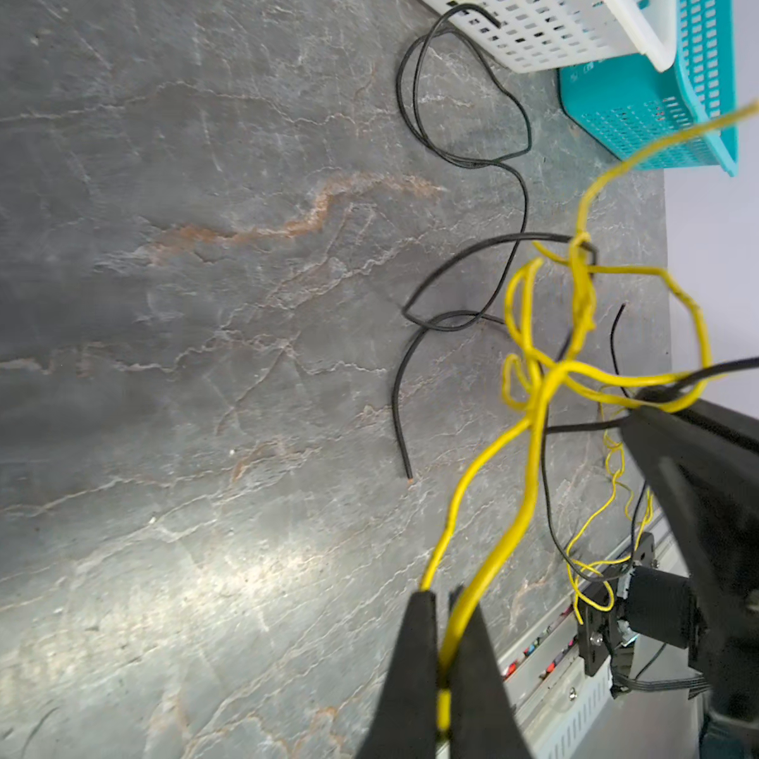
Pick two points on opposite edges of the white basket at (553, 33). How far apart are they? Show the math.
Real size ≈ 13.6 cm
Edge pixels: (468, 36), (676, 36)
Apparent size = 676 - 468 = 208 px
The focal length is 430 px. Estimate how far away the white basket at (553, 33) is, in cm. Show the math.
Distance from the camera = focal length × real size / apparent size = 430 × 13.6 / 208 = 28.1 cm
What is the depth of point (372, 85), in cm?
23.2
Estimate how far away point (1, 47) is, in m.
0.13
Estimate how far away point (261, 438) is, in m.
0.18
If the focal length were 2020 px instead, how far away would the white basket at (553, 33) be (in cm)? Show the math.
Distance from the camera = focal length × real size / apparent size = 2020 × 13.6 / 208 = 132.1 cm
